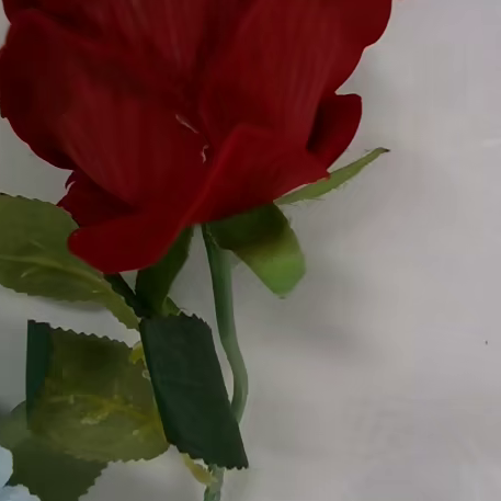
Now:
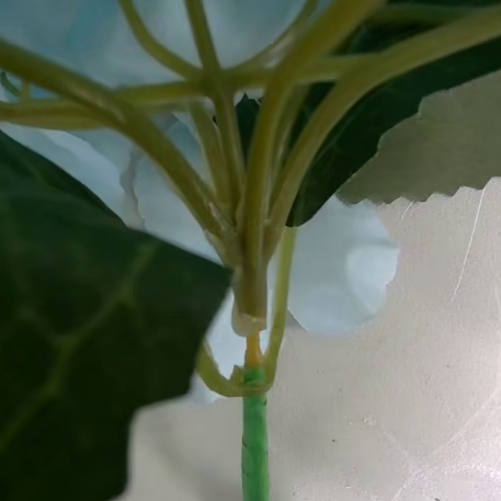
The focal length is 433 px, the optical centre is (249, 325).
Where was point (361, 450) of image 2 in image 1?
out of view
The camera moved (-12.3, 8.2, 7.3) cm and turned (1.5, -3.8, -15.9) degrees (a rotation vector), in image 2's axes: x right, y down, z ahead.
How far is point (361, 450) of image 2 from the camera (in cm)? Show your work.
In image 1: out of view, so can't triangulate
Estimated depth ≈ 10.3 cm
